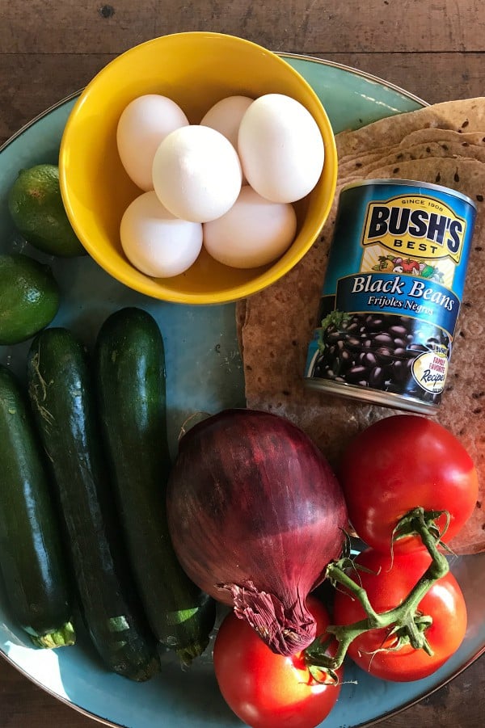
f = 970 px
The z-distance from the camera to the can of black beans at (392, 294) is 0.483 m.
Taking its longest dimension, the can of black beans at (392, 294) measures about 0.112 m.
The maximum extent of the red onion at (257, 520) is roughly 0.123 m.
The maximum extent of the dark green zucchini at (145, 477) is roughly 0.192 m.
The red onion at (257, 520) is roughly 0.085 m across.
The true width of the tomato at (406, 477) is 0.068 m.
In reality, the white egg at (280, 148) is 0.041 m wide.
